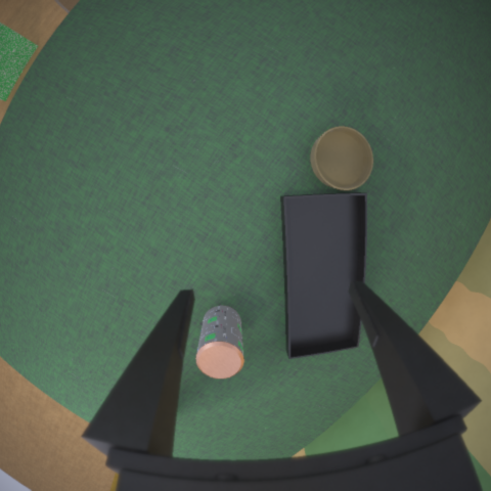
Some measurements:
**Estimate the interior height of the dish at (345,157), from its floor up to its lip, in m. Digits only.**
0.03

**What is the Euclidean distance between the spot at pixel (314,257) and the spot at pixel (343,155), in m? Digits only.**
0.18

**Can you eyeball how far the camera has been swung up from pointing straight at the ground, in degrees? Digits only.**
13

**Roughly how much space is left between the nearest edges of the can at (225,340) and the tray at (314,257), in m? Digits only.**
0.08

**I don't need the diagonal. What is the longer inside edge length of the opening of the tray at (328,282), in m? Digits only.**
0.28

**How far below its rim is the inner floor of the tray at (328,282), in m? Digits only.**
0.03

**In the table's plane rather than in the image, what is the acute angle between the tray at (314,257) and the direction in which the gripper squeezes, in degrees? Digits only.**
88

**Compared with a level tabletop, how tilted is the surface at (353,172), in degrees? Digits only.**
1

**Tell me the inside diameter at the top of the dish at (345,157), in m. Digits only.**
0.10

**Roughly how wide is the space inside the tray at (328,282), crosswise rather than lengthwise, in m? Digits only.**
0.13

